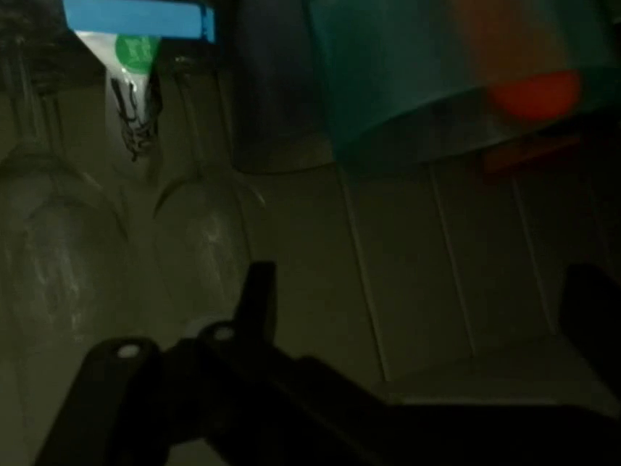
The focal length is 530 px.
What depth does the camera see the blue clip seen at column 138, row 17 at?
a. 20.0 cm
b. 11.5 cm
a.
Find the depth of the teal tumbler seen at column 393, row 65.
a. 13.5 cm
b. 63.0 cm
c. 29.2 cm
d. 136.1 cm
a.
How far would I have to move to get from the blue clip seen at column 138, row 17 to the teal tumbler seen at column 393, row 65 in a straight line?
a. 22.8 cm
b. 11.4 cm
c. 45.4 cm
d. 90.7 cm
b.
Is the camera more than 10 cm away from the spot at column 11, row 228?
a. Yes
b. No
a.
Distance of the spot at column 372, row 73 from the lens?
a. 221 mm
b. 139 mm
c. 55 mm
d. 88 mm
b.
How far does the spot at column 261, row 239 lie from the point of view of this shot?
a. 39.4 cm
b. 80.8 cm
a.
